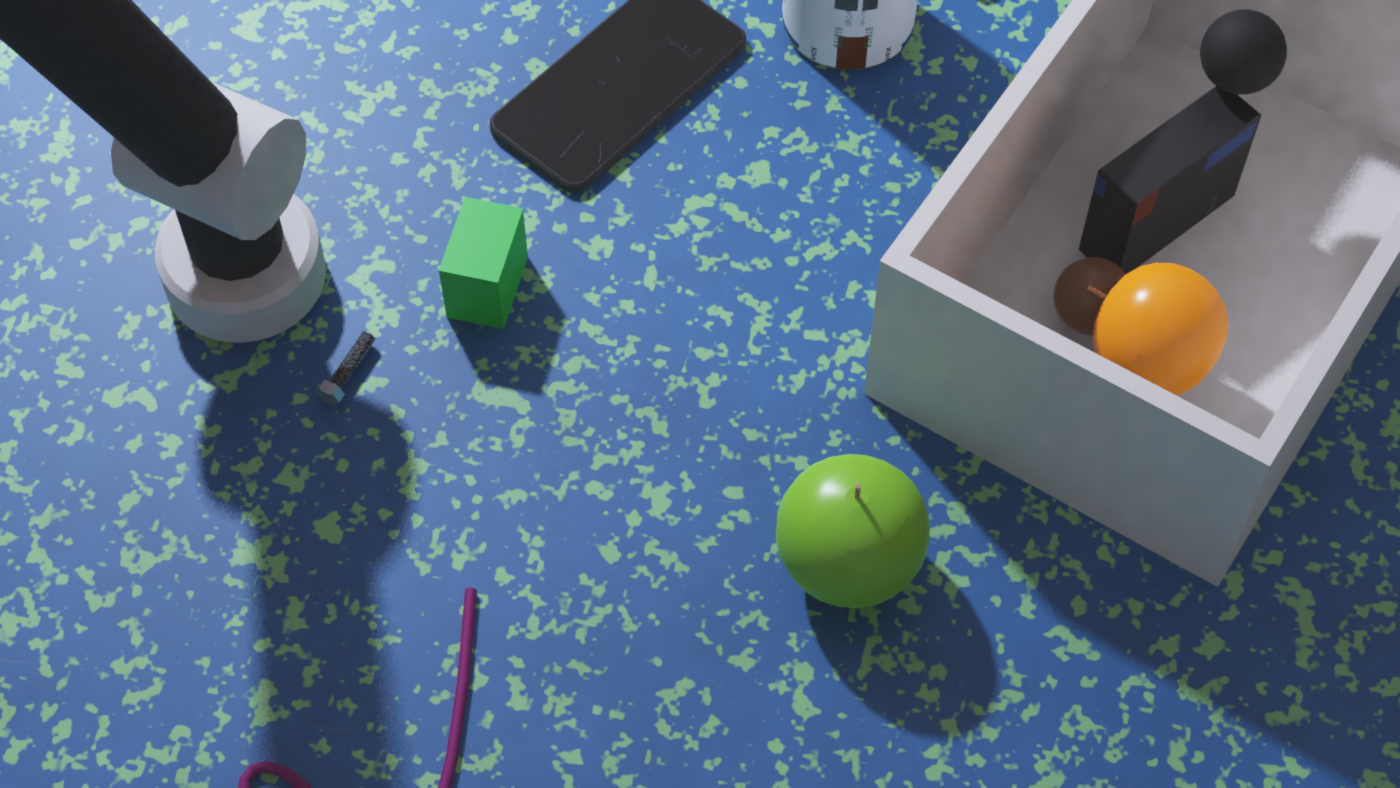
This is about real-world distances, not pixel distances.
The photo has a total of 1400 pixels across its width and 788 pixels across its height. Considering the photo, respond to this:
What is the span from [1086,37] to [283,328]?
17.17 inches

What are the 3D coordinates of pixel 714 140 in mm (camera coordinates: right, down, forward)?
(8, -138, 1278)

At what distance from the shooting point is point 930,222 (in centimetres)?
110.5

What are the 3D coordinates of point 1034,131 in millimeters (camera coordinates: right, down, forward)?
(170, -134, 1198)

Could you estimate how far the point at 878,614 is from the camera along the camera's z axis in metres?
1.13

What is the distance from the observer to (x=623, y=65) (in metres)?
1.29

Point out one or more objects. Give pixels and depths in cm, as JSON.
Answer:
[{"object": "bolt", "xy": [345, 370], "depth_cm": 119.2}, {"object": "ball", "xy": [1243, 51], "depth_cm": 117.0}]

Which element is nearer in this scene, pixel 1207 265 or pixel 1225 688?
pixel 1225 688

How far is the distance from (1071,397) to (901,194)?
0.21m

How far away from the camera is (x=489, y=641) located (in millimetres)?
1125

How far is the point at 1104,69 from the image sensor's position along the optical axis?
127.4 centimetres

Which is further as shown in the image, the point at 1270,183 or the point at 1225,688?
the point at 1270,183

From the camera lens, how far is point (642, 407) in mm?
1192

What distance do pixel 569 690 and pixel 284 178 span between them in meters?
0.28

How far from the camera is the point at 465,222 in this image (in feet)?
3.93

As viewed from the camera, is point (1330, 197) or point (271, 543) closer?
point (271, 543)

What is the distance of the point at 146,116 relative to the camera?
1.03m

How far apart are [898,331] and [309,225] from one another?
1.018 feet
